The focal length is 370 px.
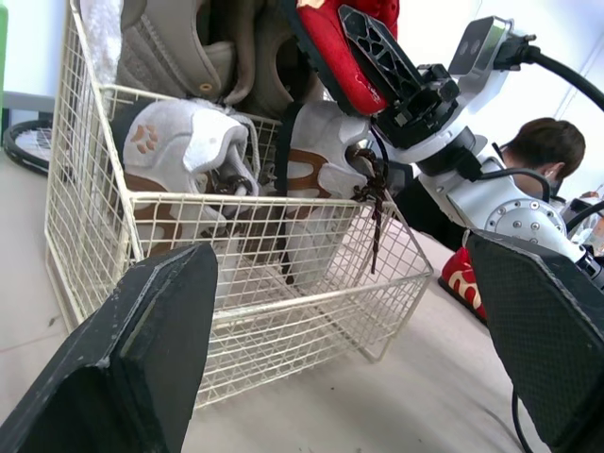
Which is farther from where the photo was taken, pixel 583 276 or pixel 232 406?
pixel 232 406

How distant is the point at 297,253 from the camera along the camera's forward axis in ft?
1.047

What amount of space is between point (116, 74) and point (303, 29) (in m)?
0.114

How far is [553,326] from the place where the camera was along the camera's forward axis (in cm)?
6.5

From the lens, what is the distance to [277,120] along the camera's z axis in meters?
0.293

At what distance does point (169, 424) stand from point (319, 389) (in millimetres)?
247

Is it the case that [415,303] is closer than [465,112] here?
No

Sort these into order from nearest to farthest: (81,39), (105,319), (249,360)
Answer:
(105,319) < (81,39) < (249,360)

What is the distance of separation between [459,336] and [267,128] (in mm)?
333

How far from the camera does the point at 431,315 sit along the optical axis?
470mm

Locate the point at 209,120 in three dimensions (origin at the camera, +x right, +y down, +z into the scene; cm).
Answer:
(-5.2, -5.9, 20.6)

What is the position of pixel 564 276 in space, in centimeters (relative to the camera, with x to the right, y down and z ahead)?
(4.8, 0.9, 6.8)

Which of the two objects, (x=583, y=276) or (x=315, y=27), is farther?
(x=315, y=27)

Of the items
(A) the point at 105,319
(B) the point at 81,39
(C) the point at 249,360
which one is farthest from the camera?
(C) the point at 249,360

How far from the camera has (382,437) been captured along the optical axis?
27.0cm

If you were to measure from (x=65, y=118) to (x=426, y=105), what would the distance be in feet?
0.776

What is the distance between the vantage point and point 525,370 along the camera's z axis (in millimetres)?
74

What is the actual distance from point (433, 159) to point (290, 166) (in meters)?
0.106

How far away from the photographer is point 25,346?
0.232m

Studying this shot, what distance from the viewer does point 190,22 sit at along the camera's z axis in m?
0.217

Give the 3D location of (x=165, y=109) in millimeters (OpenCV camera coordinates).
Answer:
(-74, -63, 199)

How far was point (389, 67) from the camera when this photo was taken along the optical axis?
0.730 feet

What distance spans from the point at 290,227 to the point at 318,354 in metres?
0.118
